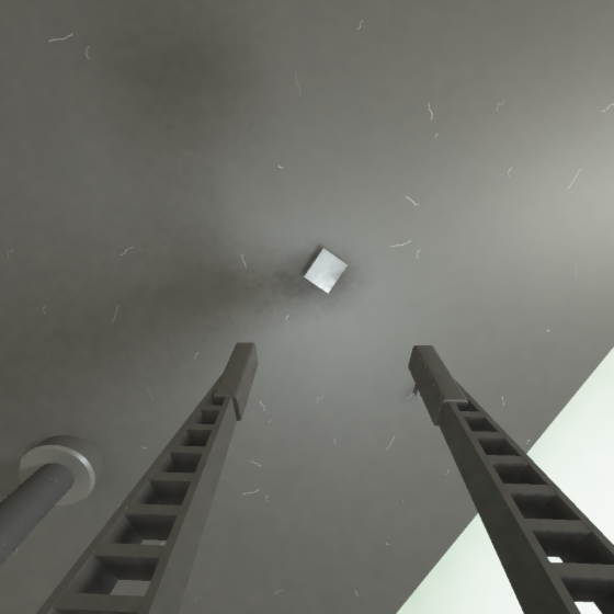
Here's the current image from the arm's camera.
Input: How far above or below the gripper's pointing line is pixel column 204, row 148 in the wrist camera image? In millimetres, please.
Output: up 109
Input: For alignment with pixel column 204, row 148, is a left correction of the hand required?
Output: Yes.
Input: How much more must the gripper move forward for its fingers to be level with the block? In millimetres, please. Digits only.
Output: 148
Input: Q: lateral offset of pixel column 405, row 339 from the end effector's fingertips. In millimetres, please.
Output: right 104
Input: Pixel column 105, row 261 sideways from the fingers: how far? In millimetres, please.
Output: left 244
